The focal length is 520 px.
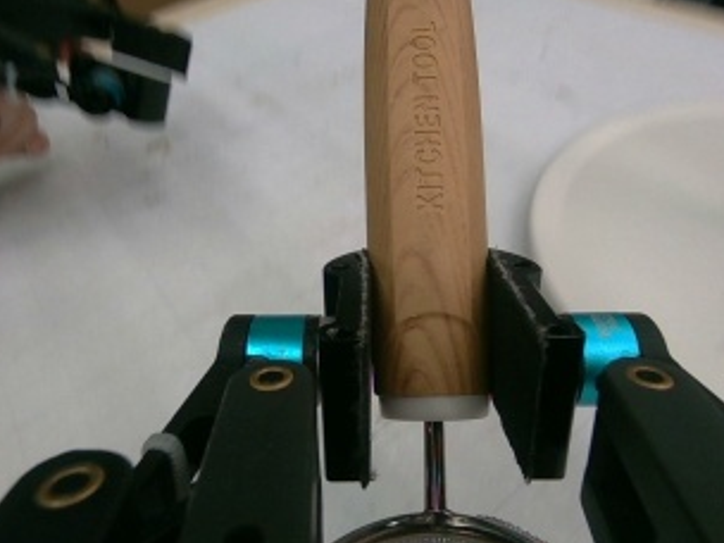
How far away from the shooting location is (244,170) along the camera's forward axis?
32.2 cm

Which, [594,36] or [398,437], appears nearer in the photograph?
[398,437]

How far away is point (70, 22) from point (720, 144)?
0.35 meters

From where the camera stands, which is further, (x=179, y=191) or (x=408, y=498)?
(x=179, y=191)

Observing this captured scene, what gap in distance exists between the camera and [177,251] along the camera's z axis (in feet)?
0.90

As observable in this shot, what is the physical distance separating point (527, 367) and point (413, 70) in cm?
6.3

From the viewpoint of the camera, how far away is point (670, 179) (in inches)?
9.75

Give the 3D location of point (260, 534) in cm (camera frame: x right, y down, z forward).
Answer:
(-0.9, 2.4, 4.7)

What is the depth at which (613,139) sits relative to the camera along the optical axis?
0.28m

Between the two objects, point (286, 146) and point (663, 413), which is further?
point (286, 146)

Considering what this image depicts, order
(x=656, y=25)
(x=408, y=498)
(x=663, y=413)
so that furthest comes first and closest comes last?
(x=656, y=25)
(x=408, y=498)
(x=663, y=413)

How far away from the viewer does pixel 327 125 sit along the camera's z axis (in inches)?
13.74

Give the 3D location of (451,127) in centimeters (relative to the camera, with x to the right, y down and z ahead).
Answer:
(1.7, -2.8, 10.1)

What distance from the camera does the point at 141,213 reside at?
11.93 inches

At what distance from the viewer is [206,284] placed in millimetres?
254

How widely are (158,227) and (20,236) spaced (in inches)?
3.34

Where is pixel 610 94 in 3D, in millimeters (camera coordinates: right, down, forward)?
(161, -115, 332)

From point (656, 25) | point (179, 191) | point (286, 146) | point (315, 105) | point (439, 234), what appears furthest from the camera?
point (656, 25)

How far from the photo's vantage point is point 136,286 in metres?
0.26

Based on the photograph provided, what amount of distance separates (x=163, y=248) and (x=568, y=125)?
0.25 meters

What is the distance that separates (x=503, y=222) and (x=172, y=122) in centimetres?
25.4

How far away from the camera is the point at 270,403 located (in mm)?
64
